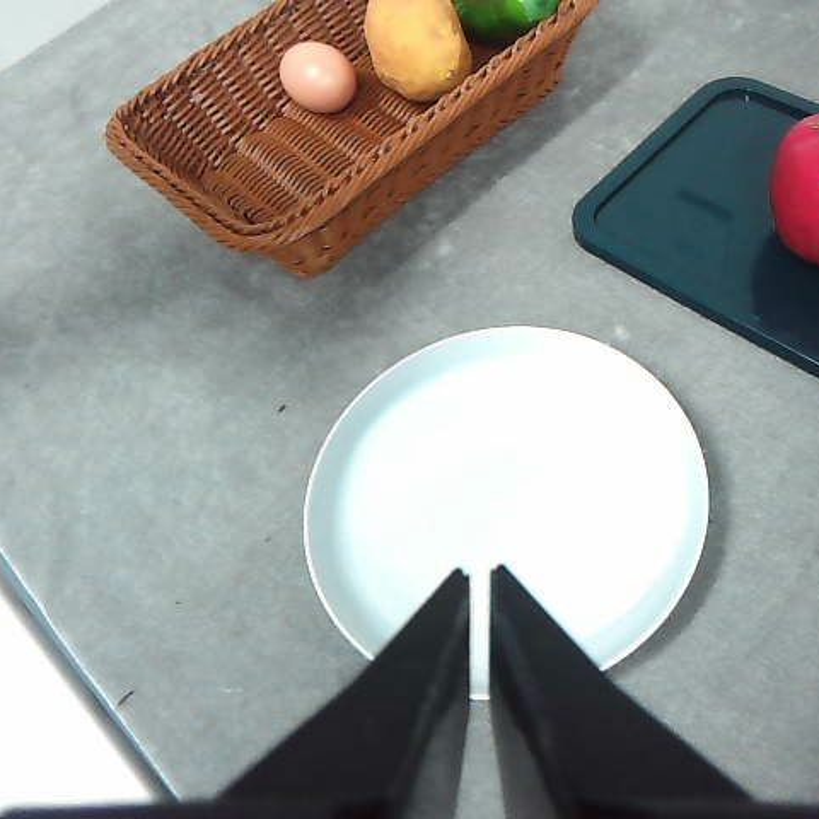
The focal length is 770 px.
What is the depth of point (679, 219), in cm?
43.8
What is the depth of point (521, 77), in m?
0.474
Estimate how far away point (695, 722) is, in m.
0.304
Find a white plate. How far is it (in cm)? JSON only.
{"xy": [528, 451], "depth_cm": 37.7}
